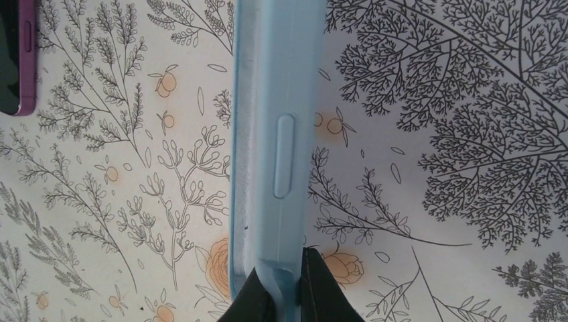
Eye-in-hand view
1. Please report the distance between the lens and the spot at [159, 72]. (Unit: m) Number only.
0.151
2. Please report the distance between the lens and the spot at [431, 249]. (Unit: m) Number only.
0.123
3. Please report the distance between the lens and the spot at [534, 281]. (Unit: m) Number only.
0.112
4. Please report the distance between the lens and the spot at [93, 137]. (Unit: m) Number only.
0.173
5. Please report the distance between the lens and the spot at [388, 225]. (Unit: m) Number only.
0.127
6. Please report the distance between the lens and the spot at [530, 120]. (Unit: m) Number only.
0.104
